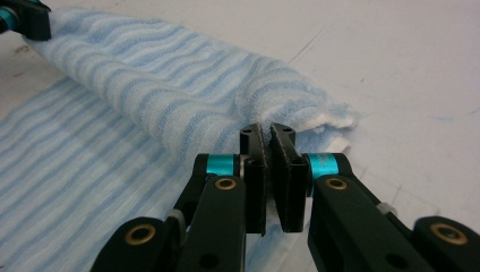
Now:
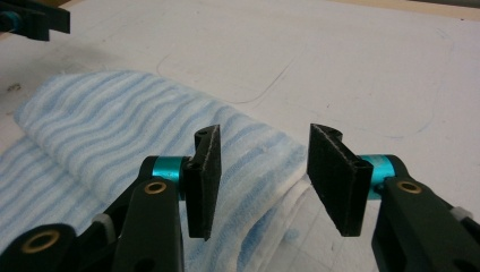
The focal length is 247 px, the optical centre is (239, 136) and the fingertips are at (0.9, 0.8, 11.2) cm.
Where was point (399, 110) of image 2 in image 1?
[447, 88]
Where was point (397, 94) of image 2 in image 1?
[446, 71]
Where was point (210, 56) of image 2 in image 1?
[229, 22]
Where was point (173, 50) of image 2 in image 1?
[190, 15]
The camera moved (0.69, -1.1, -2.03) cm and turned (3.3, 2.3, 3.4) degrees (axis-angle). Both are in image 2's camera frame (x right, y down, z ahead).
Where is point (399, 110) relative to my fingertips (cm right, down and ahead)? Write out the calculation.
Match in image 1: (447, 88)
Lens distortion: small
With the camera's turn undone = (447, 88) rotated by (-3.3, -2.3, -3.4) degrees = (426, 92)
Parallax in x = 426 - 399 = 27 px
Pixels from centre = 426 - 239 = 187 px
Depth = (focal length * move right - pixels from centre * move ahead) / parallax = (247 * 0.69 - 187 * (-2.03)) / 27 = (170.43 - (-379.61)) / 27 = 550.04 / 27 = 20.4 cm
Right of the camera: about 13.4 cm
Down from the camera: about -2.2 cm
Offset = (right, down, depth) - fingertips = (13.4, -2.2, 20.4) - (0.9, 0.8, 11.2) = (12.5, -3.0, 9.2) cm
Between the fingers? no
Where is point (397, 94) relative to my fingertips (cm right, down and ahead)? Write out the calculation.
Match in image 1: (446, 71)
Lens distortion: small
With the camera's turn undone = (446, 71) rotated by (-3.3, -2.3, -3.4) degrees = (423, 77)
Parallax in x = 423 - 397 = 26 px
Pixels from centre = 423 - 239 = 184 px
Depth = (focal length * move right - pixels from centre * move ahead) / parallax = (247 * 0.69 - 184 * (-2.03)) / 26 = (170.43 - (-373.52)) / 26 = 543.95 / 26 = 20.9 cm
Right of the camera: about 13.6 cm
Down from the camera: about -3.6 cm
Offset = (right, down, depth) - fingertips = (13.6, -3.6, 20.9) - (0.9, 0.8, 11.2) = (12.7, -4.4, 9.7) cm
Between the fingers? no
